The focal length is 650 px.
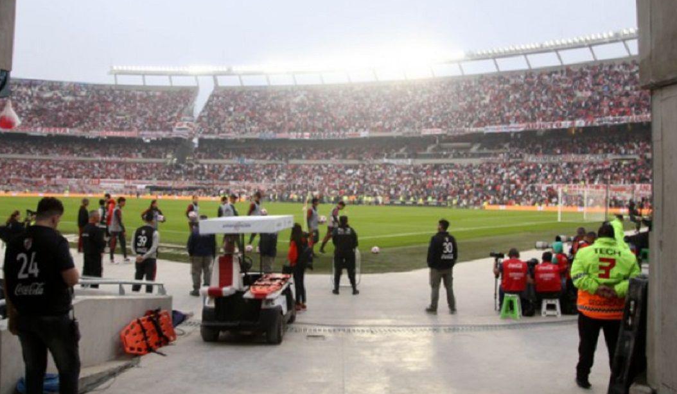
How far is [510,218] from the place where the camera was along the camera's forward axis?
136ft

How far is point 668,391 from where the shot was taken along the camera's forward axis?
574 centimetres

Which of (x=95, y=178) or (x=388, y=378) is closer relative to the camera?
(x=388, y=378)

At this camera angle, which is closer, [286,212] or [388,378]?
[388,378]

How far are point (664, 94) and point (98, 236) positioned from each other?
33.4 ft

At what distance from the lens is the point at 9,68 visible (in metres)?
6.39

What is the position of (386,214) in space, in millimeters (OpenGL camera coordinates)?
(3211, -1142, -43966)

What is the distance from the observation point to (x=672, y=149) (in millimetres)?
5670

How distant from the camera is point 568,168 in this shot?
198 ft

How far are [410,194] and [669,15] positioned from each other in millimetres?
57938

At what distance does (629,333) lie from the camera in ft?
21.4

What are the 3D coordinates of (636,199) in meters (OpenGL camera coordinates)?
(20.86, -0.20, -46.15)

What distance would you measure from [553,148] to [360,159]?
2187 cm

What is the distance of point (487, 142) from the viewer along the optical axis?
237 feet

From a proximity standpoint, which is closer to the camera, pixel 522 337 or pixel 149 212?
pixel 522 337

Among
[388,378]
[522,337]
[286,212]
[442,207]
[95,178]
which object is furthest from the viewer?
[95,178]

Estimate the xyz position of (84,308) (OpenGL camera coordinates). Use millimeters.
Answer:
(-3005, -1326, -7688)

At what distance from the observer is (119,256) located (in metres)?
19.8

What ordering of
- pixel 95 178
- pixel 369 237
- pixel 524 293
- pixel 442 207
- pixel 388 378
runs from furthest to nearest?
pixel 95 178 > pixel 442 207 > pixel 369 237 > pixel 524 293 > pixel 388 378

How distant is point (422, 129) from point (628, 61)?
71.3 ft

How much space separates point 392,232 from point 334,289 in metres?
15.6

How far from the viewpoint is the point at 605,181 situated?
182 feet

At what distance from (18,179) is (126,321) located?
67.2m
